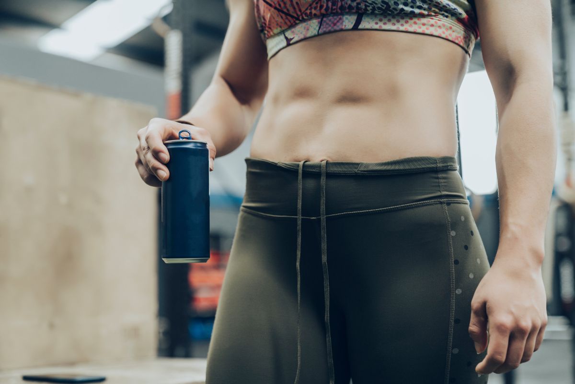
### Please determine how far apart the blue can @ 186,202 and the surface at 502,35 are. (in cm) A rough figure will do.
I get 41 centimeters.

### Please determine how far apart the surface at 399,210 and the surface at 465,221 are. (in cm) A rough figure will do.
I get 8 centimeters.

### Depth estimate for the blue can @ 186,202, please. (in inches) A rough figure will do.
Roughly 41 inches from the viewpoint.

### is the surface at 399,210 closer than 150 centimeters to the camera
Yes.

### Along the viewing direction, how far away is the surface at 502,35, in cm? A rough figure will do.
About 104 centimeters.

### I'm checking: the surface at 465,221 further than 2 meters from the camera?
No.

